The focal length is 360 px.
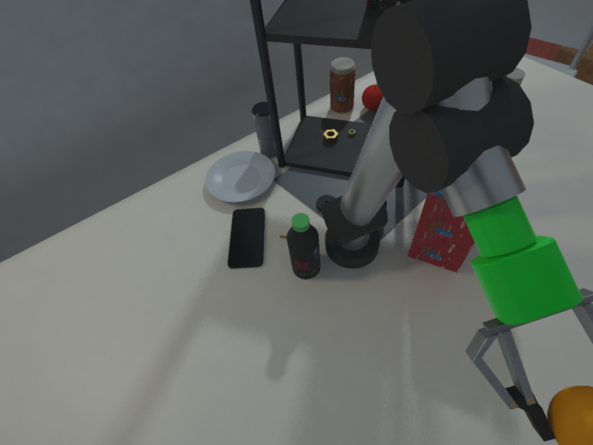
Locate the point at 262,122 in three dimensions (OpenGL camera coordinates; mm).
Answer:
(-79, 230, -813)

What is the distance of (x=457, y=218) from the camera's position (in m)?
0.565

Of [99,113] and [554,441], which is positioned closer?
[554,441]

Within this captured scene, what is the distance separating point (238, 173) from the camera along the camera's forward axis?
87.2 cm

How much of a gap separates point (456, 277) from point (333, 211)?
0.907 feet

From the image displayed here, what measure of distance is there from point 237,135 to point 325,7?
23.90 inches

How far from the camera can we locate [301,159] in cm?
87.0

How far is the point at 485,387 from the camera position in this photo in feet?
1.821

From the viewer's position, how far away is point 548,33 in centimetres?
163.3

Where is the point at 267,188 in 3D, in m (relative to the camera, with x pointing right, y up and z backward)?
(-0.066, 0.079, -0.819)

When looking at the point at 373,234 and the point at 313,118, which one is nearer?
the point at 373,234

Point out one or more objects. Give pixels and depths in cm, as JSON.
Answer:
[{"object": "jar", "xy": [342, 84], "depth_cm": 91.2}, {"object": "nut", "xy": [330, 136], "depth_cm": 91.0}, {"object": "bottle", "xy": [304, 247], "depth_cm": 60.4}, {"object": "plate", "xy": [240, 176], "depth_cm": 86.7}]

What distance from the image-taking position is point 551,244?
295 millimetres

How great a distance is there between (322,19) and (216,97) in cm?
51.6

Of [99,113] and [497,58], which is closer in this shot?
[497,58]

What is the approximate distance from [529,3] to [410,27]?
73.47 inches

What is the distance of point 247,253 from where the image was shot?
0.731 m

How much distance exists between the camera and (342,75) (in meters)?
0.895
